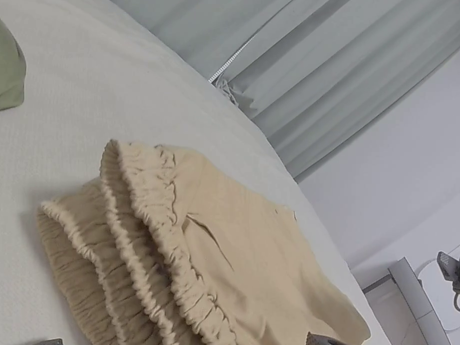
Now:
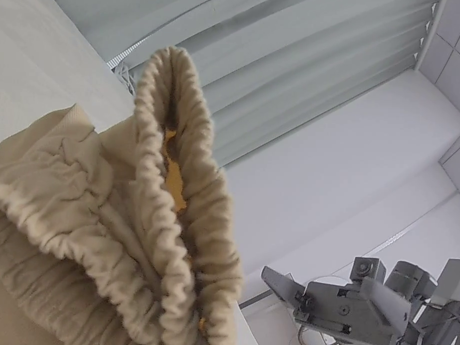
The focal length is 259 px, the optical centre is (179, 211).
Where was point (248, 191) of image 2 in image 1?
[354, 178]
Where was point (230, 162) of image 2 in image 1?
[332, 149]
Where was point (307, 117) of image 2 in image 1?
[400, 92]
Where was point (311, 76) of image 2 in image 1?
[396, 51]
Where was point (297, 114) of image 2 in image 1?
[390, 91]
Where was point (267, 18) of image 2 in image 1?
[343, 7]
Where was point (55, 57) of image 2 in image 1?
[193, 93]
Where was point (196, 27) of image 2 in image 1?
[280, 32]
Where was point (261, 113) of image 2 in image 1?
[355, 98]
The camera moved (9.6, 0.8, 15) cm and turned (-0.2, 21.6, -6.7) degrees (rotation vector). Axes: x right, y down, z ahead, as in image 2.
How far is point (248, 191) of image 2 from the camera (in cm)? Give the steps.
Same point in image 1: (354, 178)
Lens distortion: too large to triangulate
Depth by eye ≈ 211.7 cm
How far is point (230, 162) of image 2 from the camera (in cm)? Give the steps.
Same point in image 1: (332, 149)
Lens distortion: too large to triangulate
Depth by eye ≈ 217.0 cm
